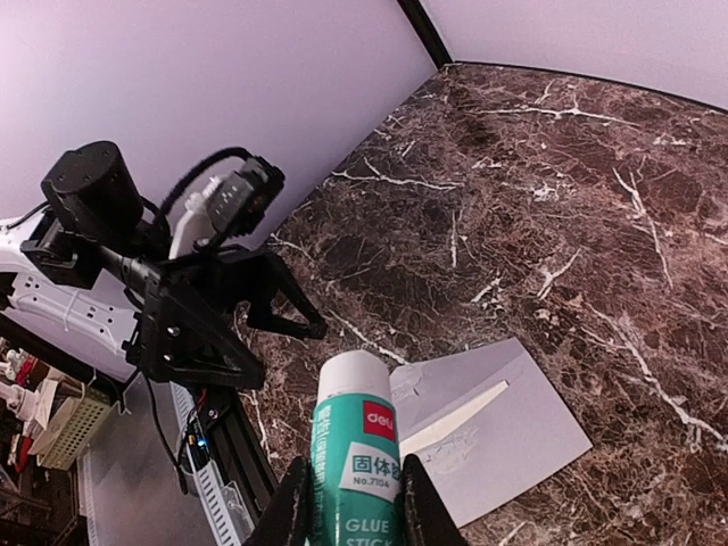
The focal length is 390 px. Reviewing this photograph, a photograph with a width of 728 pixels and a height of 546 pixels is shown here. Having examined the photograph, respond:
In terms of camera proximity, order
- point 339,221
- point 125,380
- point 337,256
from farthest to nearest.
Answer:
point 125,380, point 339,221, point 337,256

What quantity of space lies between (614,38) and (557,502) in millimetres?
581

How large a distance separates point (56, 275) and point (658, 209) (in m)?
0.593

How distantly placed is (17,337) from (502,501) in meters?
0.813

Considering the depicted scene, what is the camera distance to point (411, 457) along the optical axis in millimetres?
89

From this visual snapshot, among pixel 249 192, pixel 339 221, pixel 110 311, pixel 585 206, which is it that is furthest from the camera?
pixel 339 221

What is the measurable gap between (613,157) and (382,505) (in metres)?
0.477

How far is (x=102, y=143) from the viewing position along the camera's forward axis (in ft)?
0.780

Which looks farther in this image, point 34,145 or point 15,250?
point 34,145

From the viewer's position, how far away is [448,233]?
0.471 meters

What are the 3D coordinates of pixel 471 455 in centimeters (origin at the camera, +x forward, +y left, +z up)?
(30.6, -10.3, -15.9)

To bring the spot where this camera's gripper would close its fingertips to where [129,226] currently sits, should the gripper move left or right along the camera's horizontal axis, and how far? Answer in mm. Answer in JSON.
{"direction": "left", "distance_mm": 167}

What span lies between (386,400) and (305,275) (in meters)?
0.494

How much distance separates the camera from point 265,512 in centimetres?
6.6

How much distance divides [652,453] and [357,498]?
29.2 centimetres

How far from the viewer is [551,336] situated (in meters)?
0.329

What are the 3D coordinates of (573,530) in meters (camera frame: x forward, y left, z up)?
(0.224, -0.171, -0.200)

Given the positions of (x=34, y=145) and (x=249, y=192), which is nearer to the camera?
(x=249, y=192)

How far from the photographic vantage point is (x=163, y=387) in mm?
635

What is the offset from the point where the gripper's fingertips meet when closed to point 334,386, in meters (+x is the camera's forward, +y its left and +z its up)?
(0.005, 0.005, 0.023)

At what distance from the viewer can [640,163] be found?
357 mm

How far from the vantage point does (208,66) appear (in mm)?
563

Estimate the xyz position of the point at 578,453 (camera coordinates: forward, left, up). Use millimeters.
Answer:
(256, -182, -145)

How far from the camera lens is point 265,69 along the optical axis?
612mm

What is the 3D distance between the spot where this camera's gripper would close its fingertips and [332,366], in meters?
0.029

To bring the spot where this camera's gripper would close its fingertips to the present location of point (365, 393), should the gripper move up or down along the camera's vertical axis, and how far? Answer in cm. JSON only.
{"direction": "up", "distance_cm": 2.2}

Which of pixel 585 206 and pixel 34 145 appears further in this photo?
pixel 34 145
